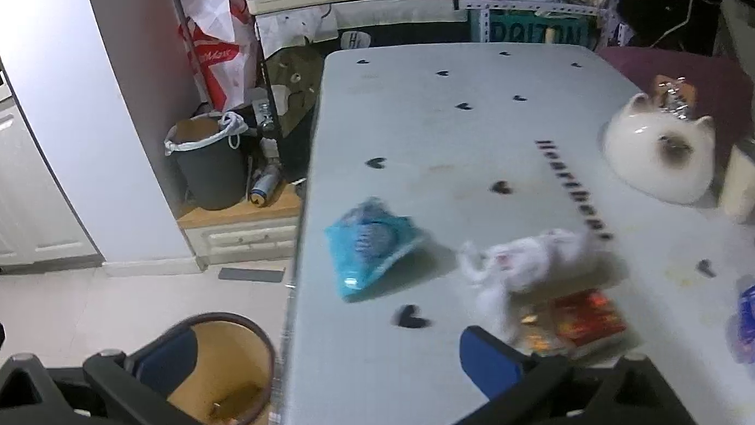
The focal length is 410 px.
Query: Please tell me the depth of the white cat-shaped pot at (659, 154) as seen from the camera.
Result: 38.6 cm
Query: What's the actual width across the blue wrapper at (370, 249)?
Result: 8.5 cm
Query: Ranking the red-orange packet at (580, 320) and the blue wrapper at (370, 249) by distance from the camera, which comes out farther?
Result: The blue wrapper
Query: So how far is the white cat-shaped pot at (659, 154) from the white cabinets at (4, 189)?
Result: 197.9 cm
